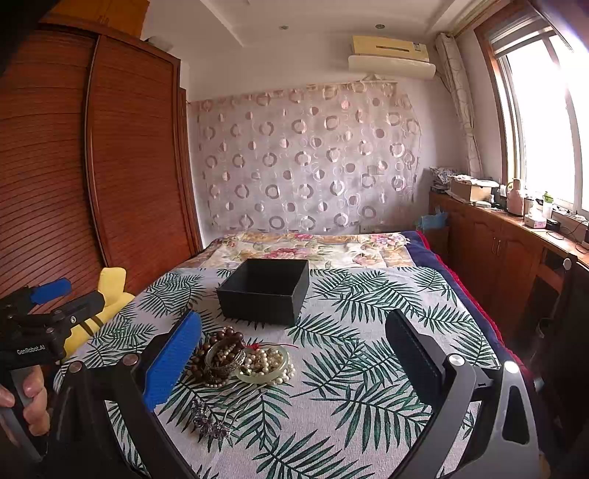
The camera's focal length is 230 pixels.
* **camera range to point column 296, row 111:** 1.9 m
* **camera range to point column 262, row 220:** 2.3 m
* **point column 236, row 220 camera depth:** 2.4 m
* **point column 260, row 156 range from camera:** 2.1 m
* **camera range to point column 332, row 66:** 1.7 m
* **point column 196, row 199 camera range:** 2.3 m
